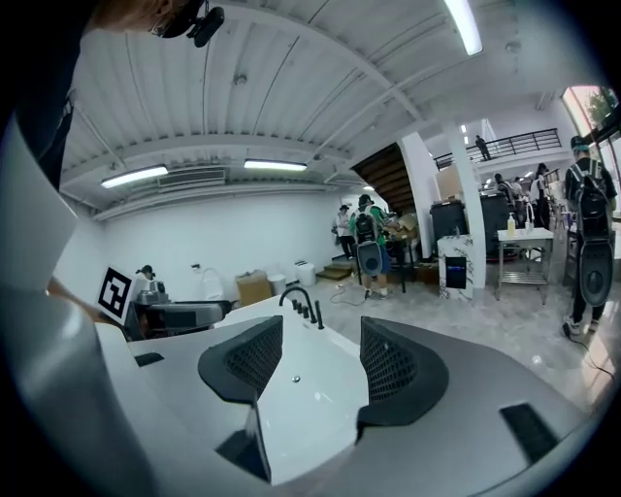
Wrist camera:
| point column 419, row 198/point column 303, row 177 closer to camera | point column 419, row 198 |
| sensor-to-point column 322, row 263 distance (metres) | 4.48 |
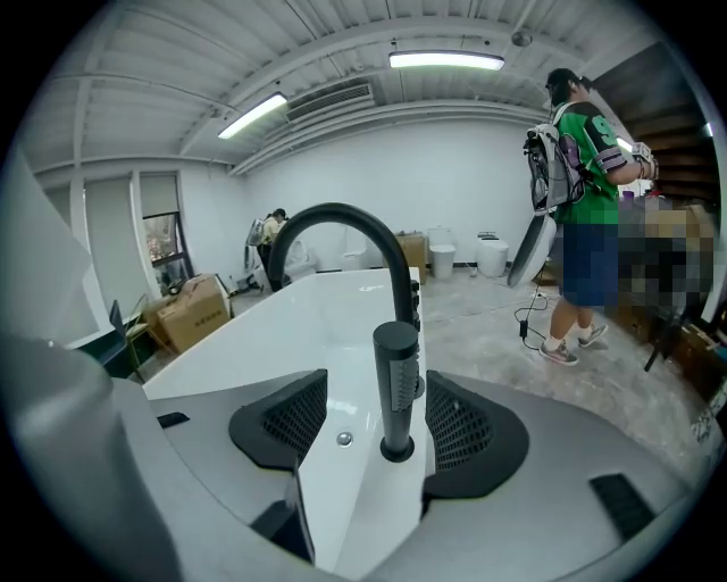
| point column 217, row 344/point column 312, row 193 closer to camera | point column 217, row 344 |
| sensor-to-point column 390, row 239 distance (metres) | 0.19 |
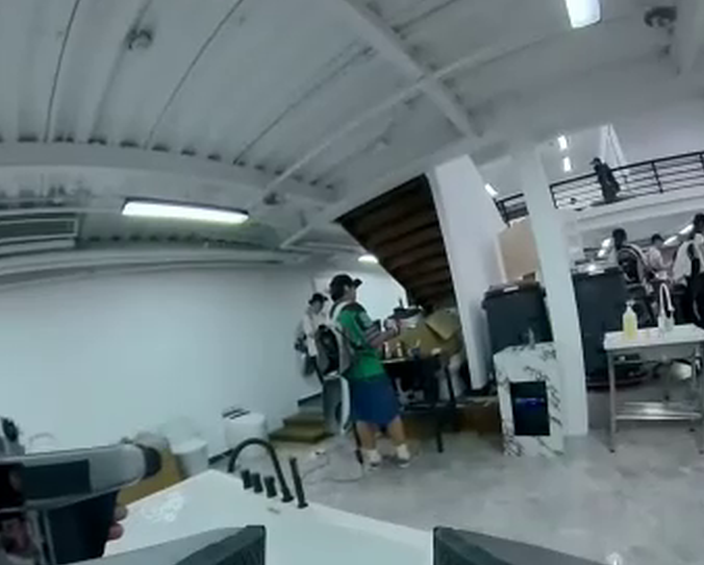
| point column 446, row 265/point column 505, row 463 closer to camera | point column 505, row 463 |
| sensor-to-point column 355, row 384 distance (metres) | 2.30 |
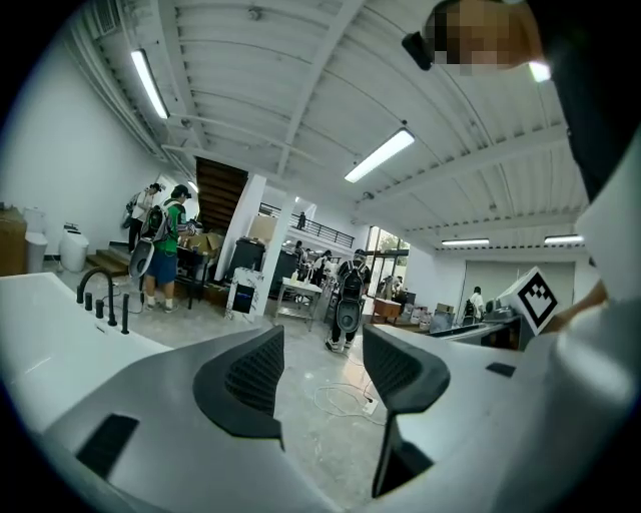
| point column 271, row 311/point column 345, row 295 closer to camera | point column 345, row 295 |
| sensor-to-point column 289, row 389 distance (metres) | 1.10 |
